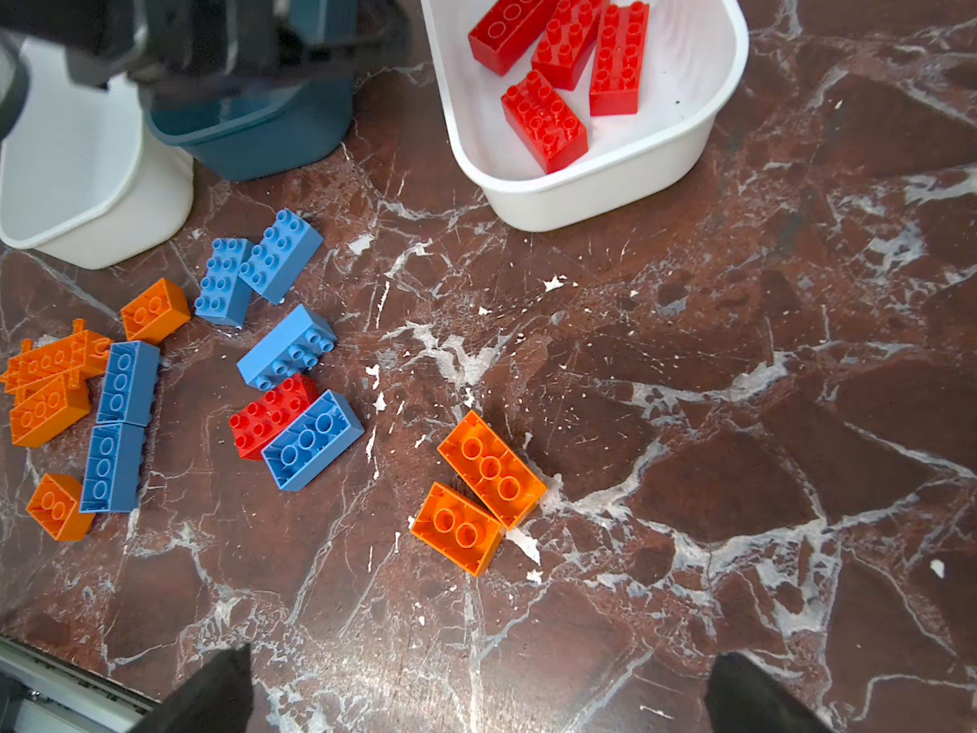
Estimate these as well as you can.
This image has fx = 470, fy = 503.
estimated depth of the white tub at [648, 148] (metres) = 0.24
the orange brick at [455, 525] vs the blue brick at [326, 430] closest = orange brick
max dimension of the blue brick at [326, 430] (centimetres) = 7
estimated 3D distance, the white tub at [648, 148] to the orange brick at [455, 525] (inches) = 9
